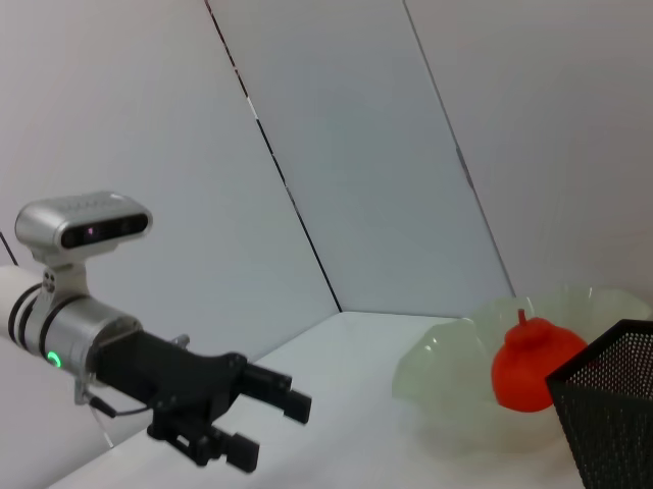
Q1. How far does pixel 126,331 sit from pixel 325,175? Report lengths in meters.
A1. About 0.481 m.

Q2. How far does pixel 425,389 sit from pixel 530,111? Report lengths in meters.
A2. About 0.273 m.

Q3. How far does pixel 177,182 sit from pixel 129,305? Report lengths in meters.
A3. About 0.193 m.

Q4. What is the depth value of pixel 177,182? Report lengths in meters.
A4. About 0.929 m.

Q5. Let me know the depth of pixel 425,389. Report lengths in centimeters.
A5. 55.5 cm, roughly.

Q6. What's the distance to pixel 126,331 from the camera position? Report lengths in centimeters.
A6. I'd estimate 48.2 cm.

